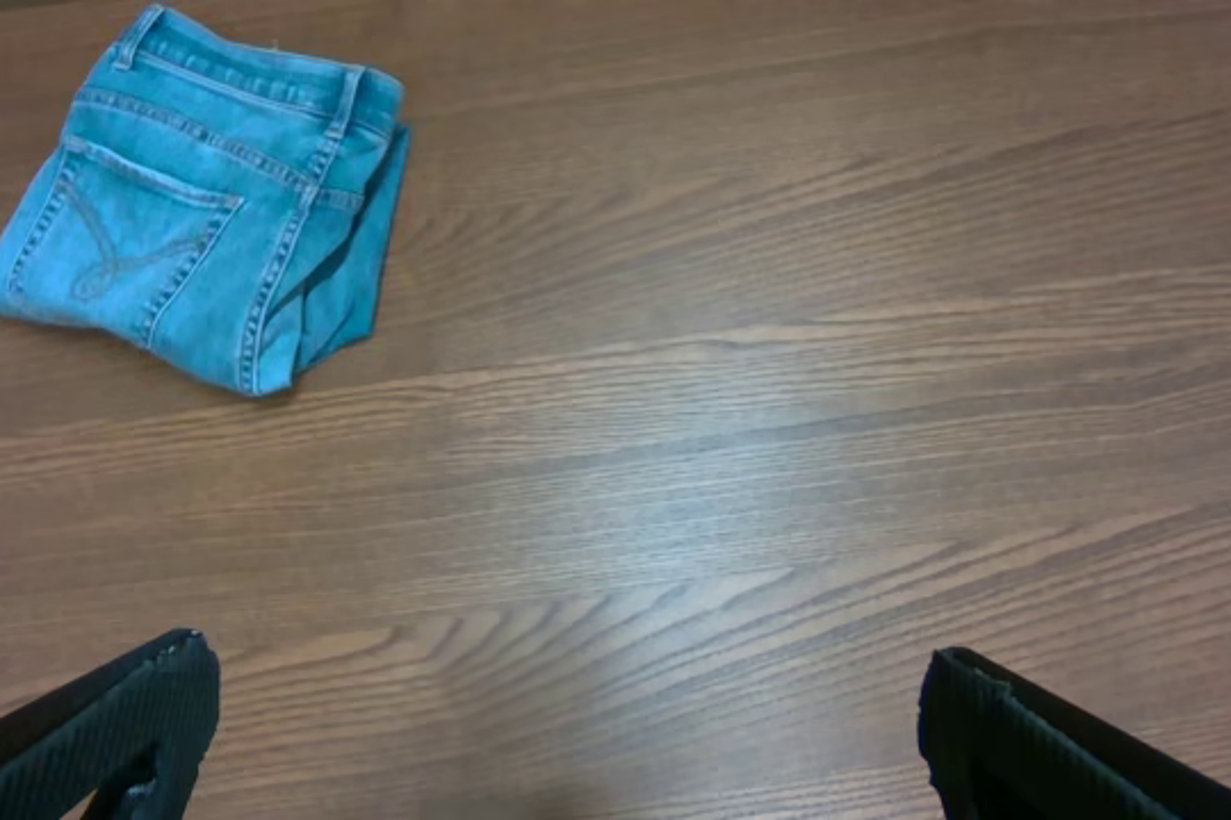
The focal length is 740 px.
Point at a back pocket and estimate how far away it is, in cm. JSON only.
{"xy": [128, 226], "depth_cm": 48.7}
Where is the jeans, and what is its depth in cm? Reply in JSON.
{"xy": [194, 240], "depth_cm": 47.5}
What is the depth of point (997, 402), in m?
0.49
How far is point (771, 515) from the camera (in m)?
0.47
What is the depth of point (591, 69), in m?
0.57
